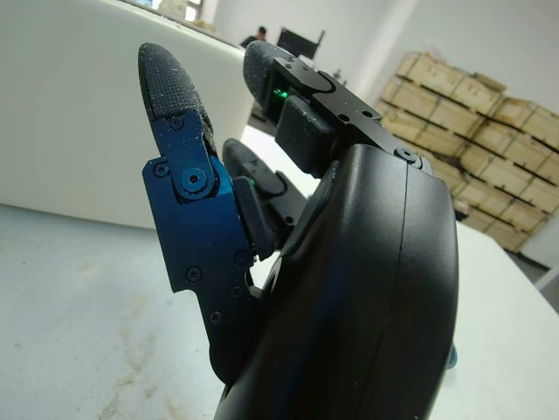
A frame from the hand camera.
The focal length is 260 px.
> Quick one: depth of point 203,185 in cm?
7.0
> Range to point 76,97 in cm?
17.4
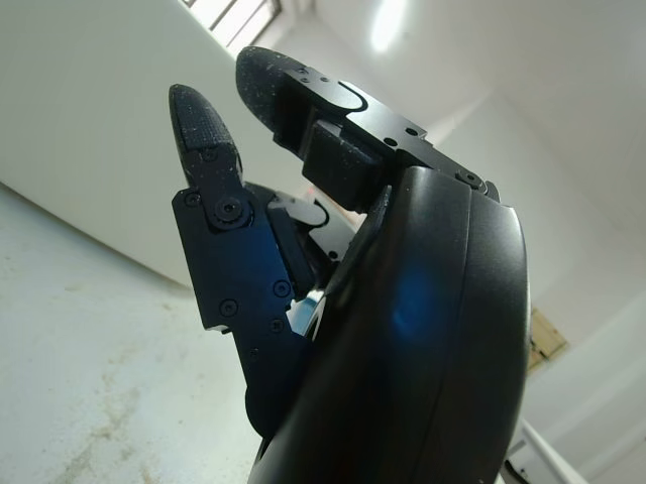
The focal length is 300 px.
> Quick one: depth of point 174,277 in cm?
25.2
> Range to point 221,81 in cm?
20.0
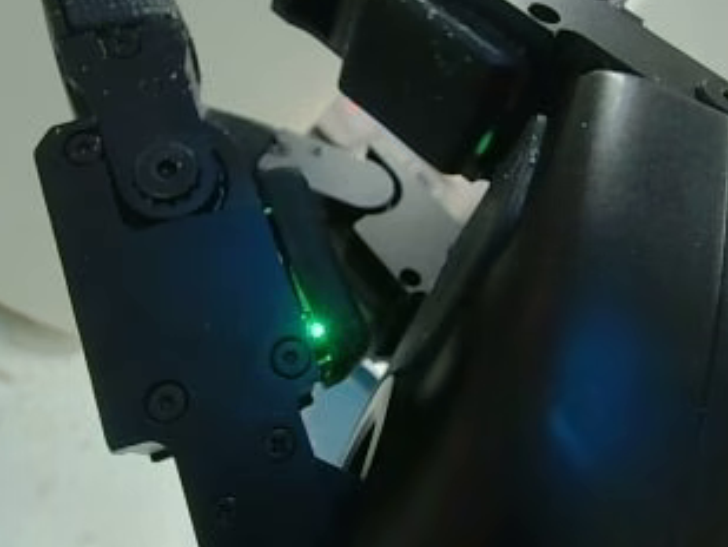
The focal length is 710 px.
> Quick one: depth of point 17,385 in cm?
23.7
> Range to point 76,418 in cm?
24.7
